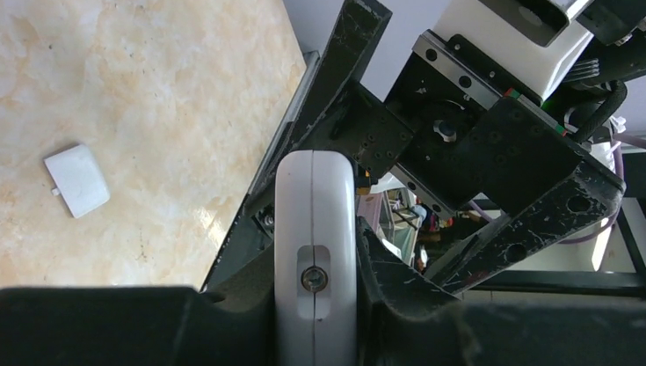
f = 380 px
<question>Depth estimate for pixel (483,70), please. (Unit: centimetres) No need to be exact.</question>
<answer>Looks like 17 centimetres.</answer>
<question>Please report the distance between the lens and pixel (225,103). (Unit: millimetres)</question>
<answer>It's about 474 millimetres away.</answer>
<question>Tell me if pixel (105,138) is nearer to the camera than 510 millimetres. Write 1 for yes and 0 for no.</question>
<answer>1</answer>
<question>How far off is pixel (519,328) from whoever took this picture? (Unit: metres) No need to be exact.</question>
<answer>Around 0.03 metres.</answer>
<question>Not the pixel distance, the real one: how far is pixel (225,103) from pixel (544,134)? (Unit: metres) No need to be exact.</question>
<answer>Roughly 0.39 metres in a straight line.</answer>
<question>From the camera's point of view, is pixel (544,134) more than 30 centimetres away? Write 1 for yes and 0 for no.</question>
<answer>0</answer>
